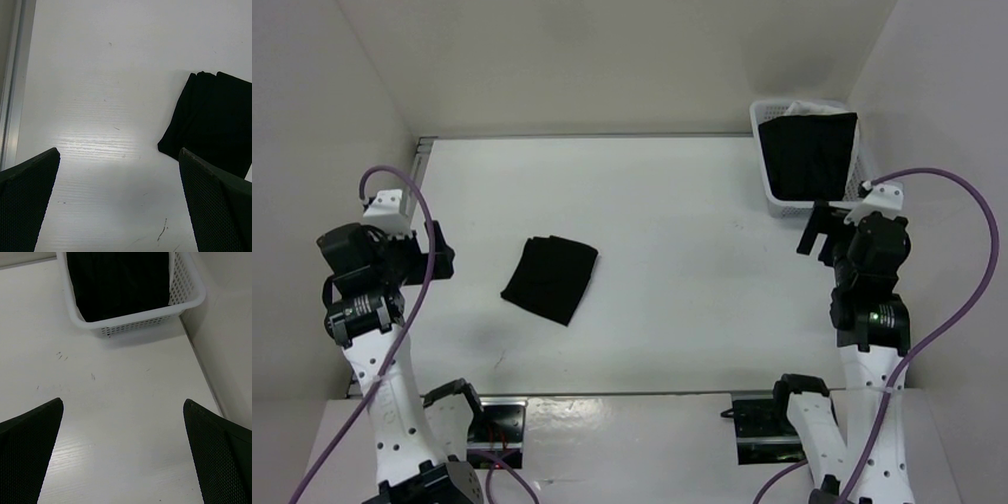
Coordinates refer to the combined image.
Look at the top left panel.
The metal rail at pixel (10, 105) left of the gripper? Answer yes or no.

Yes

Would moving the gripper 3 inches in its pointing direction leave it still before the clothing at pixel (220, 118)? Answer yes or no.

Yes

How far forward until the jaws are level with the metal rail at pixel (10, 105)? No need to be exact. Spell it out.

Seven inches

